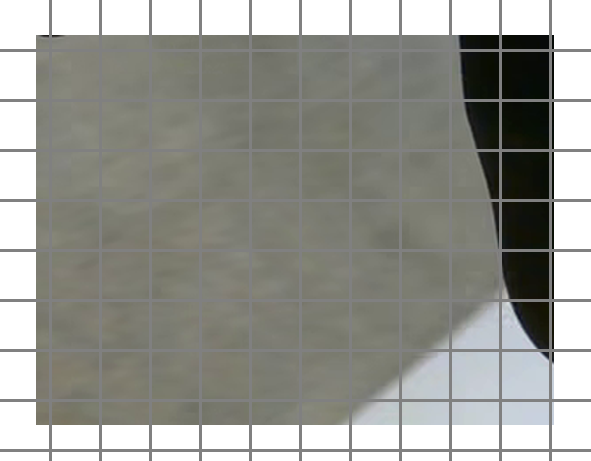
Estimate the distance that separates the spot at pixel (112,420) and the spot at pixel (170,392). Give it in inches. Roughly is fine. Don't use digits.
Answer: two inches
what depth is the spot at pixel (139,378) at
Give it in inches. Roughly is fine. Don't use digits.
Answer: twenty-two inches
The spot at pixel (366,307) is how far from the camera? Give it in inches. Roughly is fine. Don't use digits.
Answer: twenty-six inches
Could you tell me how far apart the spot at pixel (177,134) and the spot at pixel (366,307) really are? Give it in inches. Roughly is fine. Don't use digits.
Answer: nine inches
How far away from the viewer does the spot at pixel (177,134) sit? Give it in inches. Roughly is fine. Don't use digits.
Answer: twenty-three inches
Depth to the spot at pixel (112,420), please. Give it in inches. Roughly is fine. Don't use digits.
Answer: twenty-two inches
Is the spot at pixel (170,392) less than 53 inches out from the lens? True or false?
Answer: true
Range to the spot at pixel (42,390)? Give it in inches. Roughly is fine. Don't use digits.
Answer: twenty-one inches
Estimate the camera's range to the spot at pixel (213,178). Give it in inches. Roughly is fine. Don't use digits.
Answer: twenty-three inches
